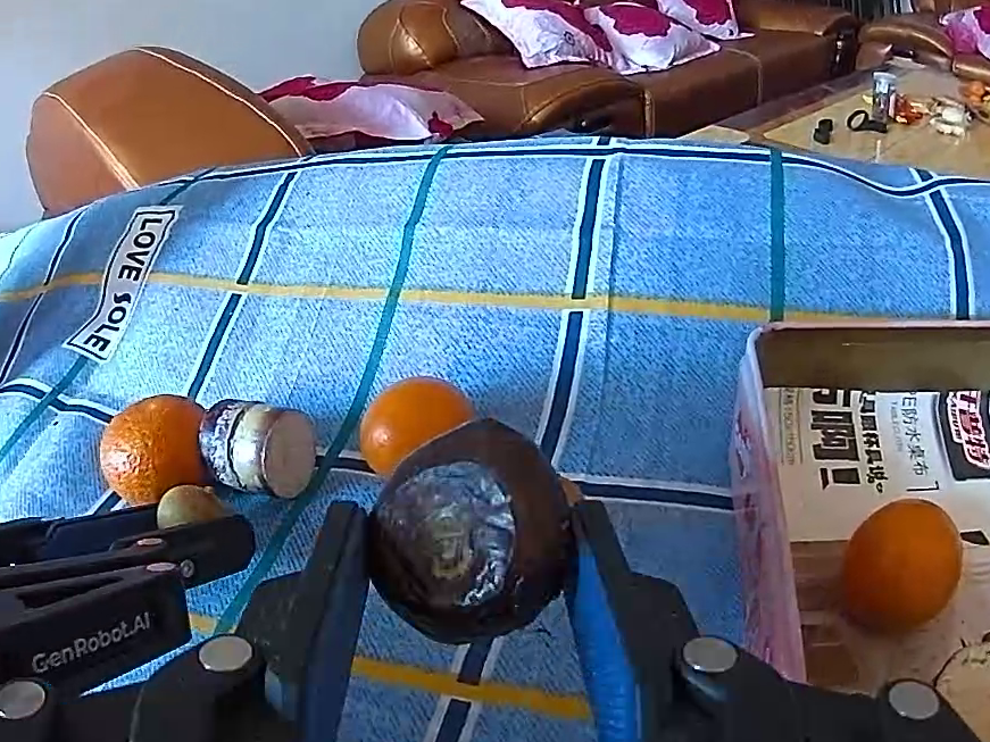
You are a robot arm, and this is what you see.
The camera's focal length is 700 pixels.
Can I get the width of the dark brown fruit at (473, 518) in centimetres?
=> 3.5 centimetres
